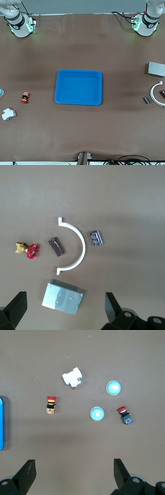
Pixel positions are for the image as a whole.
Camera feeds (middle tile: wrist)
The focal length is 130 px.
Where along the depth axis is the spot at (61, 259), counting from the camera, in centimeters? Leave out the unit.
47.1
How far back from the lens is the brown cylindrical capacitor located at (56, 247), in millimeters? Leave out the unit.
434
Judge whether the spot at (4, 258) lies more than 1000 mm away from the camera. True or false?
false
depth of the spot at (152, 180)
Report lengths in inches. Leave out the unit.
15.9
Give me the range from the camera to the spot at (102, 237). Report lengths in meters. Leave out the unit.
0.450
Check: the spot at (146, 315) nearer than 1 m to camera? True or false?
true
